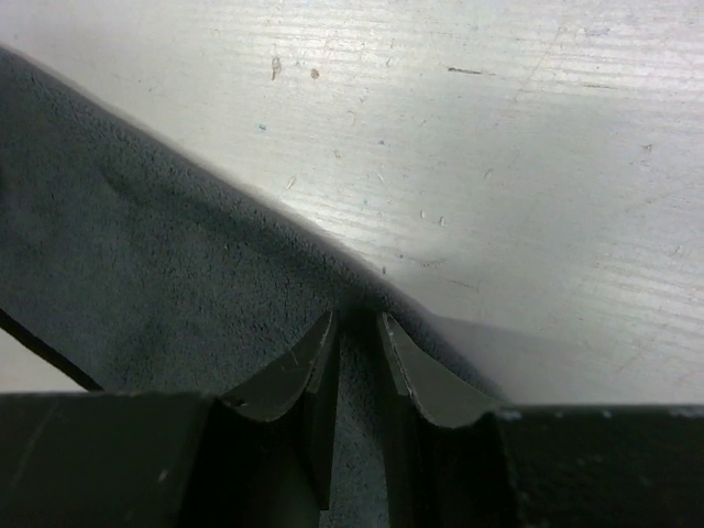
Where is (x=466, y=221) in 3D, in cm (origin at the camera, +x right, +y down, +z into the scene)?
(3.3, -1.5, 13.3)

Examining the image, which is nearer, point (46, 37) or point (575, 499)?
point (575, 499)

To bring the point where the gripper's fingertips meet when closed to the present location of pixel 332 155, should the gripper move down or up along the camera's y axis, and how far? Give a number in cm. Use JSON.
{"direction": "up", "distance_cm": 5.7}

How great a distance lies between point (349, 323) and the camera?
0.160 metres

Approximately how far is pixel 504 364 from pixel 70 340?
0.223 m

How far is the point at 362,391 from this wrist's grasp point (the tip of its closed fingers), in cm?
3.2

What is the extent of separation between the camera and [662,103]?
0.347 ft

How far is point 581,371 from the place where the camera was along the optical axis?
13.2 cm

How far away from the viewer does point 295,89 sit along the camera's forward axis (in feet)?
0.473

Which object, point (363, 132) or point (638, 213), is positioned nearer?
point (638, 213)

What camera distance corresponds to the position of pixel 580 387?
133 millimetres

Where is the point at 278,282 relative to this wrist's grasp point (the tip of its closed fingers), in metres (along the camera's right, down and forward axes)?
(-0.030, -0.014, 0.019)

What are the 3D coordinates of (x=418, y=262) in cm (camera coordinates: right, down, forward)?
(1.9, -0.3, 14.3)

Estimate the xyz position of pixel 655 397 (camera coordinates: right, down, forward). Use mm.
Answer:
(86, 37, 125)

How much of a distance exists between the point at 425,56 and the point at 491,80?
0.021 m

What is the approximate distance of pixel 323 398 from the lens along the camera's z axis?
0.082 m

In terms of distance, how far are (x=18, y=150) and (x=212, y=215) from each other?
12.0 centimetres

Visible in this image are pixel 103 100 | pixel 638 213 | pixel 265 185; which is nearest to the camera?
pixel 638 213

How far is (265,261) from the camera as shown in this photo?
0.552 ft

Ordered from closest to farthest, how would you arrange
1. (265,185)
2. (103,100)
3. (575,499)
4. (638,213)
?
(575,499) < (638,213) < (265,185) < (103,100)

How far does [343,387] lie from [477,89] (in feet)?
0.375

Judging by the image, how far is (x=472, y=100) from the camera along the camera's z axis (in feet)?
0.404

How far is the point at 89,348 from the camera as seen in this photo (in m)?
0.226

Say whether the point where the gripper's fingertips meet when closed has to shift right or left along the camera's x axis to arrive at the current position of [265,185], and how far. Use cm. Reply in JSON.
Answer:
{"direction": "left", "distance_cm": 3.4}

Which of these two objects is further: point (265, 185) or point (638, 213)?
point (265, 185)

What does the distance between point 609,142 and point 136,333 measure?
21.0cm

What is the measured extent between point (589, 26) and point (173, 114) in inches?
5.67
